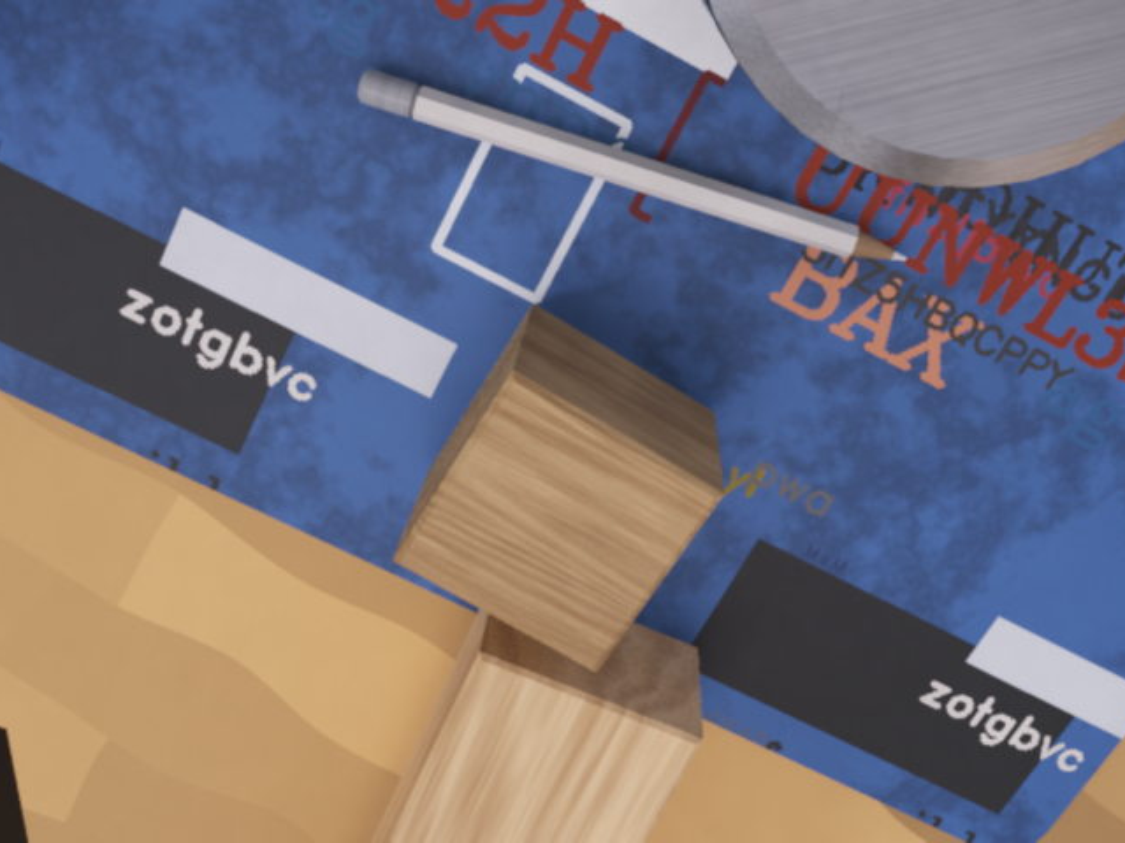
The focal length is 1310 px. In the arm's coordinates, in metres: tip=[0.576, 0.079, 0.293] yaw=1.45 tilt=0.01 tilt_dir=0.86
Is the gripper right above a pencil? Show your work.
Pencil: pixel (617, 165)
Where the gripper would land: (650, 197)
Gap right in the image: about -0.006 m
Gap up in the image: about 0.008 m
Image right, in the arm's axes = (cos(yaw), sin(yaw)) = (cos(1.45), sin(1.45)) = (0.121, 0.993)
Image up, in the arm's axes = (-sin(yaw), cos(yaw)) = (-0.993, 0.121)
Move = gap right * image right + gap up * image up = -0.006 * (0.121, 0.993) + 0.008 * (-0.993, 0.121) = (-0.009, -0.005) m
Target = tip + move = (0.576, 0.079) + (-0.009, -0.005) = (0.567, 0.074) m
Distance to move = sqrt((-0.009)^2 + (-0.005)^2) = 0.010 m
Lined up (within 0.02 m)? 0.010 < 0.02, so yes
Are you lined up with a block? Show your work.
Block: pixel (565, 490)
Where the gripper would land: (650, 197)
Gap right in the image: about -0.016 m
Gap up in the image: about -0.046 m
Image right, in the arm's axes = (cos(yaw), sin(yaw)) = (cos(1.45), sin(1.45)) = (0.121, 0.993)
Image up, in the arm's axes = (-sin(yaw), cos(yaw)) = (-0.993, 0.121)
Move = gap right * image right + gap up * image up = -0.016 * (0.121, 0.993) + (-0.046) * (-0.993, 0.121) = (0.044, -0.021) m
Target = tip + move = (0.576, 0.079) + (0.044, -0.021) = (0.620, 0.058) m
Distance to move = sqrt(0.044^2 + (-0.021)^2) = 0.049 m
Lined up (within 0.02 m)? 0.049 >= 0.02, so no
